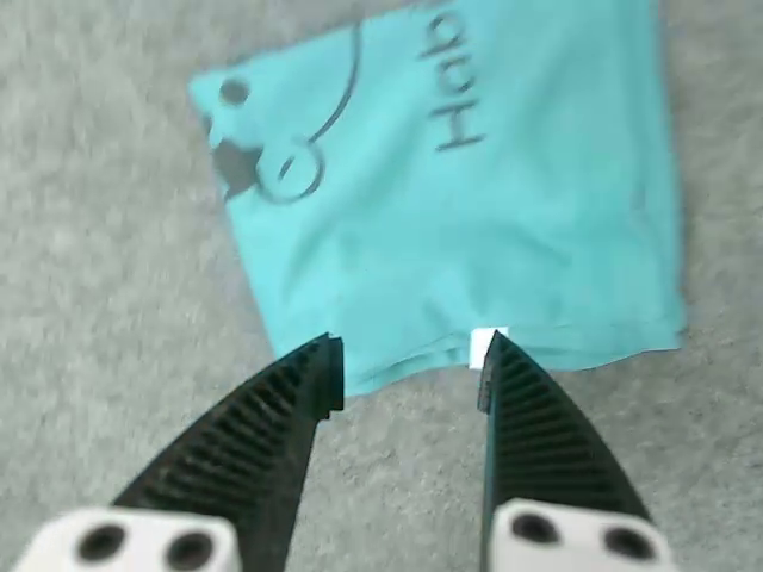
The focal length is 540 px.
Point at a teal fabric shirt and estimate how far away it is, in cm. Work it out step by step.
Pixel: (441, 172)
Opposite edges: (230, 218), (673, 166)
Apparent size = √((673 - 230)² + (218 - 166)²) = 446 px
True size ≈ 16.7 cm
Depth = focal length × true size / apparent size = 540 × 16.7 / 446 = 20.2 cm
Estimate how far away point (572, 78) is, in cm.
19.3
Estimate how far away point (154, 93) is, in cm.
22.1
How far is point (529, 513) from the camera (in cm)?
7.7
